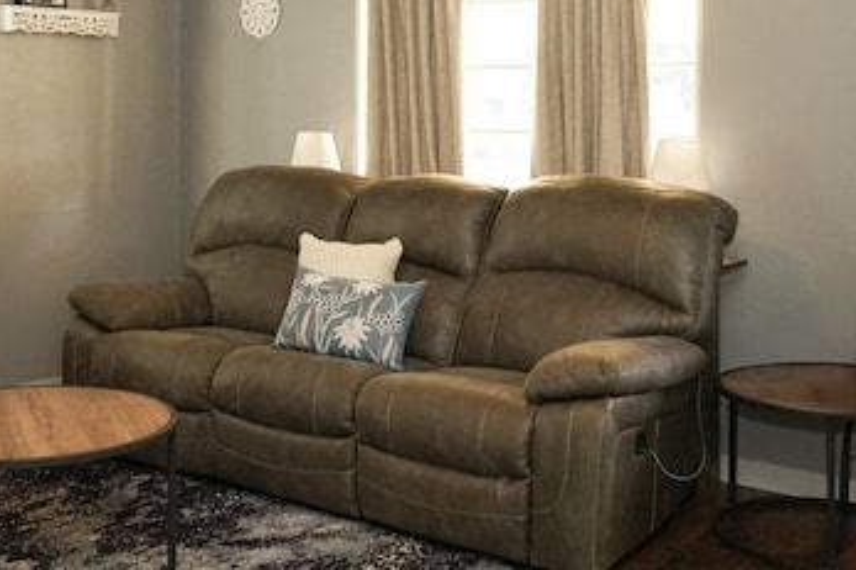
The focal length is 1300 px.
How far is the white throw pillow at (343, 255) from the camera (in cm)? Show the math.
Endpoints: (297, 255), (400, 260)
Actual size ≈ 38.1 cm
Size in pixels = sqrt((400 - 297)^2 + (260 - 255)^2) = 103 px
Distance from the camera = focal length * actual size / size in pixels = 1300 * 38.1 / 103 = 480.9 cm
